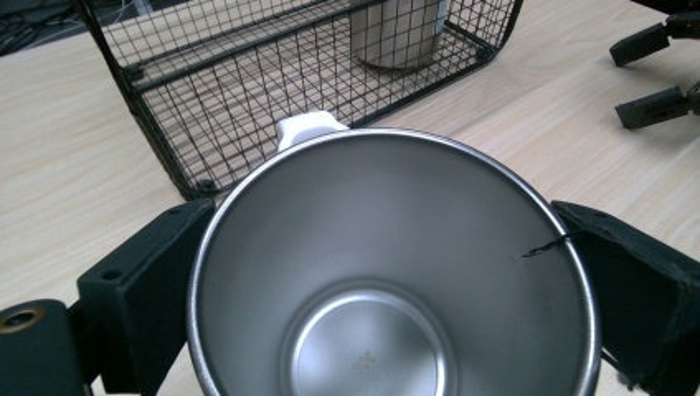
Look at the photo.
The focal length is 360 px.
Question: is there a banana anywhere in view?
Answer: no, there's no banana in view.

Question: Check the photo: how much farther is pixel (507,88) than pixel (33,259)? Give it in mm. Number only.
Answer: 103

Question: What distance separates pixel (76,193) from the camera? Give it in mm. Number only.
Answer: 264

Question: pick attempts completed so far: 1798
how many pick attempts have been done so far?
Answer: 1798 pick attempts have been done so far.

Question: distance camera pixel (453,91)
Give it in mm. Number only.
Answer: 331

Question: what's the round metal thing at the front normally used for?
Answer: holding drinks

Question: Which is closer to where the photo was taken from, the shiny steel cup @ (388,279) or pixel (225,81)?
Answer: shiny steel cup @ (388,279)

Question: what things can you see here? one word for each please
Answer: cups, basket, gripper, table

